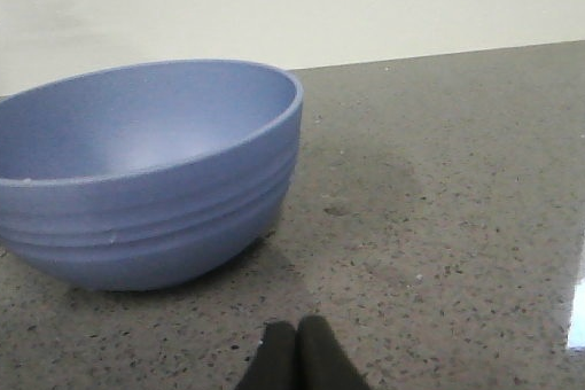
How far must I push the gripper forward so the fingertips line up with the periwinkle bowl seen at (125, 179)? 7.1 centimeters
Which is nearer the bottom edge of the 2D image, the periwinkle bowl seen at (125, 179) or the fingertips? the fingertips
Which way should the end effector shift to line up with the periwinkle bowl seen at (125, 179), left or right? left
